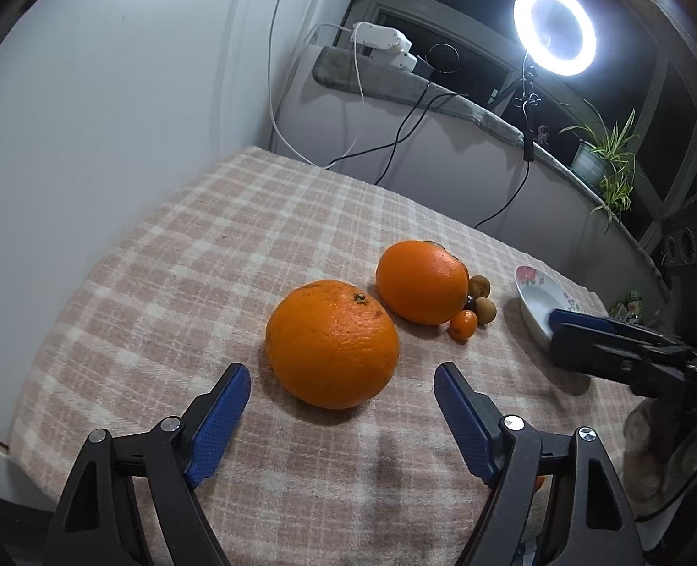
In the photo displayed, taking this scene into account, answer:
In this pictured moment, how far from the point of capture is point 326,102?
0.457 m

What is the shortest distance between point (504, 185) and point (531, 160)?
9.5 cm

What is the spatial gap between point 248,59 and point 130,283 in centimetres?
30.9

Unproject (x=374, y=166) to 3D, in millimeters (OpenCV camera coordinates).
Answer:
(54, -237, 539)

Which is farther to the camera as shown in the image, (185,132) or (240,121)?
(240,121)

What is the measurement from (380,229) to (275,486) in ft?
0.885

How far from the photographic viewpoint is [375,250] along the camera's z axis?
0.282 m

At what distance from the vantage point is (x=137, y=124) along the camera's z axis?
14.6 centimetres

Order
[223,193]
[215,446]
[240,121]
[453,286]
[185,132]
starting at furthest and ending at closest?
[240,121] > [223,193] > [185,132] > [453,286] > [215,446]

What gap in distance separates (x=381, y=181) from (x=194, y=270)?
0.462 metres

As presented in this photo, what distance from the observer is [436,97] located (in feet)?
1.378

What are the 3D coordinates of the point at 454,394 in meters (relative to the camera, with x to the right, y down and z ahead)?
(0.039, 0.041, 0.094)

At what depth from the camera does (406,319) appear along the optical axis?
8.45 inches

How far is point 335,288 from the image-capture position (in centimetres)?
14.5

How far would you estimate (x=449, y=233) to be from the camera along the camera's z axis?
378 millimetres

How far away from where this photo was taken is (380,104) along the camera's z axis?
451mm

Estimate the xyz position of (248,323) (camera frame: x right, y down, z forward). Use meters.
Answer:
(-0.063, 0.025, 0.170)

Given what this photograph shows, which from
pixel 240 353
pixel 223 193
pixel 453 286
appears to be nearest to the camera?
pixel 240 353

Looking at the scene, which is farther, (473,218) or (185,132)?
(473,218)

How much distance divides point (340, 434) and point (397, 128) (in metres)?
0.521

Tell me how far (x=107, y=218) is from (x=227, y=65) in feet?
0.704

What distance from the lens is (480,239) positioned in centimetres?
41.0
